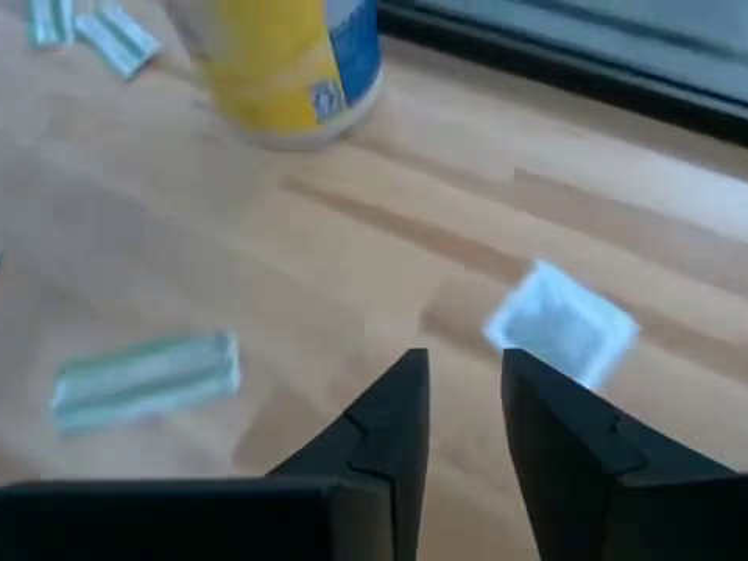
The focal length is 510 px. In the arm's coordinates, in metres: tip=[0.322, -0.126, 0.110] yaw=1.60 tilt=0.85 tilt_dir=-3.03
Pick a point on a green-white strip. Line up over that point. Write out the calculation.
Green-white strip: pixel (162, 374)
Going straight down, the gripper lands at: (476, 457)
Offset right in the picture ≈ -0.148 m
Offset up in the picture ≈ 0.037 m
Picture right, in the arm's axes = (cos(yaw), sin(yaw)) = (cos(1.60), sin(1.60)) = (-0.029, 1.000)
Picture up, in the arm's axes = (-sin(yaw), cos(yaw)) = (-1.000, -0.029)
Move = offset right × picture right + offset up × picture up = -0.148 × (-0.029, 1.000) + 0.037 × (-1.000, -0.029) = (-0.033, -0.149) m
Target = tip + move = (0.322, -0.126) + (-0.033, -0.149) = (0.289, -0.275) m
Distance to move = √((-0.033)² + (-0.149)²) = 0.153 m
Lined up before moving (within 0.02 m)? 0.153 ≥ 0.02, so no
